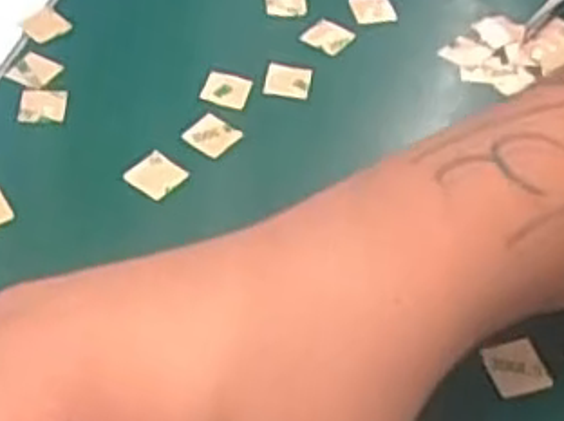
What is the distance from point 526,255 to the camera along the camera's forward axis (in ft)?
0.76

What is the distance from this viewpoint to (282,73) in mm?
374

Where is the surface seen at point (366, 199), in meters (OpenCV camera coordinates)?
(0.018, -0.002, 0.236)

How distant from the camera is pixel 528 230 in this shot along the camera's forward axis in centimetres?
23.2

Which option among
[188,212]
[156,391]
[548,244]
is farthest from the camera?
[188,212]

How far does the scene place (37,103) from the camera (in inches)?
14.00

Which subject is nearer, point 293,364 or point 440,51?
point 293,364

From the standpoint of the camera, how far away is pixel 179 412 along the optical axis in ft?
0.65

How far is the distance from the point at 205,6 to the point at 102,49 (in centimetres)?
4.7

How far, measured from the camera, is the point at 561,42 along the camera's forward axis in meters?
0.40

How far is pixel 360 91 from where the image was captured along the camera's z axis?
0.37 metres

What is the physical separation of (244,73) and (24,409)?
0.676ft

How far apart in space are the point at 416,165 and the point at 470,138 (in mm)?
15

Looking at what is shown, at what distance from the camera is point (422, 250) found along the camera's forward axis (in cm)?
22.2

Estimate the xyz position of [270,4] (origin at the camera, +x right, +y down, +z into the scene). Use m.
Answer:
(-0.004, -0.078, 0.402)

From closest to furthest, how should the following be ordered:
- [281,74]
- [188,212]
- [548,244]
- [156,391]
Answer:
[156,391], [548,244], [188,212], [281,74]

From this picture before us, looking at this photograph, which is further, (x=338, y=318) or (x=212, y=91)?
(x=212, y=91)

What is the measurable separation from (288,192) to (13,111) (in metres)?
0.10

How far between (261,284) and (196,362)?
21mm

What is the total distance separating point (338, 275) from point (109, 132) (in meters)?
0.16

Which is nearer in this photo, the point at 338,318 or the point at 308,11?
the point at 338,318

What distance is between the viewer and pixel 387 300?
0.21 meters

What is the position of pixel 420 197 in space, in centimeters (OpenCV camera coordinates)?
(3.0, -0.3, 23.3)
